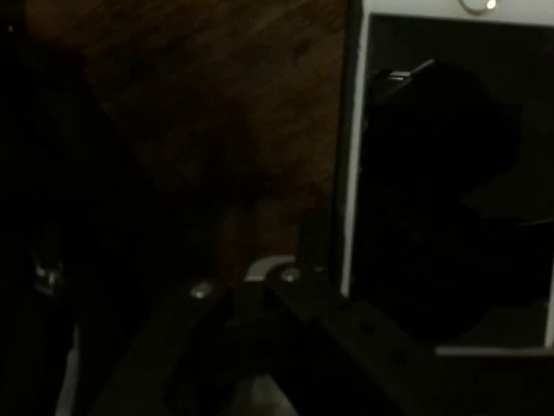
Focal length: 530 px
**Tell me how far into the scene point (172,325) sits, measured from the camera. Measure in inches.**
around 4.1in

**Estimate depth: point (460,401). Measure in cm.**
around 7.1cm

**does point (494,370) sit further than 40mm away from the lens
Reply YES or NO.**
YES

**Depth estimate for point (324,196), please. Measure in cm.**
around 32.1cm

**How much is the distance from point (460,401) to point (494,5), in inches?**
around 4.2in

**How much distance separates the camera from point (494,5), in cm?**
around 13.4cm

